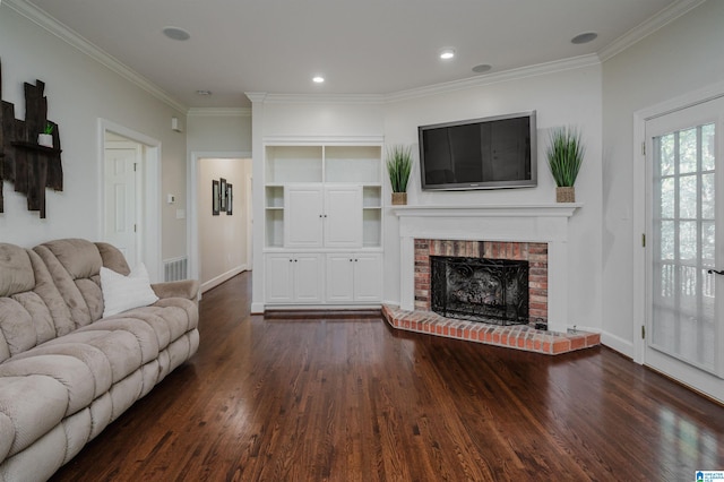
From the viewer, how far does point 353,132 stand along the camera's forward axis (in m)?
4.81

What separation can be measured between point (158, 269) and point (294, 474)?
3.72 m

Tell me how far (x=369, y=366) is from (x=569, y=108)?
121 inches

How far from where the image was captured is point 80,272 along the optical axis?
2.85 m

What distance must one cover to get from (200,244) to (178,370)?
3169mm

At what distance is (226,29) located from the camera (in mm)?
3113

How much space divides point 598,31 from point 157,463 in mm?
4188

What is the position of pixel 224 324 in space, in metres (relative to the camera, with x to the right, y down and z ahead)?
(-1.54, 0.93, 4.37)

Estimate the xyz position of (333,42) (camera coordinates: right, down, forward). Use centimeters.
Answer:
(-25, -170, 334)

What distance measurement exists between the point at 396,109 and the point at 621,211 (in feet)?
8.61

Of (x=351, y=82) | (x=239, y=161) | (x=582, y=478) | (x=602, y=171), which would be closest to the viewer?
(x=582, y=478)

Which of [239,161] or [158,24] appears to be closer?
[158,24]

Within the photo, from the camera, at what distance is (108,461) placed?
1.87 meters

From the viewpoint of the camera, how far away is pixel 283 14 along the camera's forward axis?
288cm

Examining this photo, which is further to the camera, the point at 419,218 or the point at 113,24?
the point at 419,218

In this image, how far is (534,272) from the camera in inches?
152

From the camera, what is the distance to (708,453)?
1.91m

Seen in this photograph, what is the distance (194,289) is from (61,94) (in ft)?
6.15

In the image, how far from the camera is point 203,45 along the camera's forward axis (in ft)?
11.1

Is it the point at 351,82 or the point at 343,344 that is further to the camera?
the point at 351,82

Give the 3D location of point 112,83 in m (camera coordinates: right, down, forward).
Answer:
(-2.42, -1.53, 3.77)

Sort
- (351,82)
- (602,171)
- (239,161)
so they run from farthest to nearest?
(239,161)
(351,82)
(602,171)

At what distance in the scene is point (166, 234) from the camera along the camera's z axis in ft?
16.1
